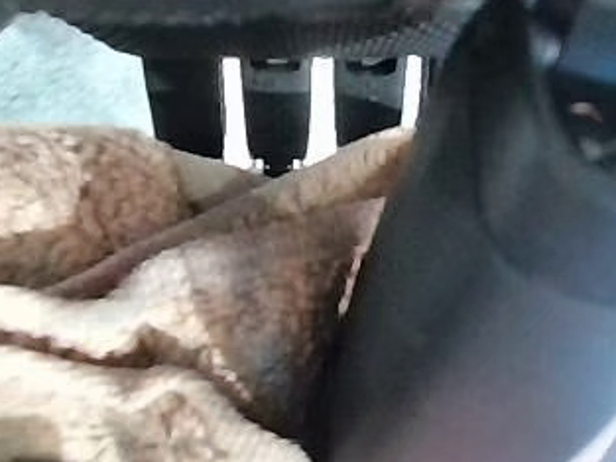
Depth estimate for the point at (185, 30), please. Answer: Approximately 6.9 centimeters.
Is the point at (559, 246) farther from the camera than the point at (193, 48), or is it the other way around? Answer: The point at (193, 48).
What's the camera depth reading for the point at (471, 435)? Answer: Approximately 7.4 centimeters.
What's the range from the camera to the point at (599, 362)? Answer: Approximately 6.1 centimeters.
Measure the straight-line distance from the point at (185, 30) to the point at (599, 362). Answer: Approximately 5.9 centimeters.
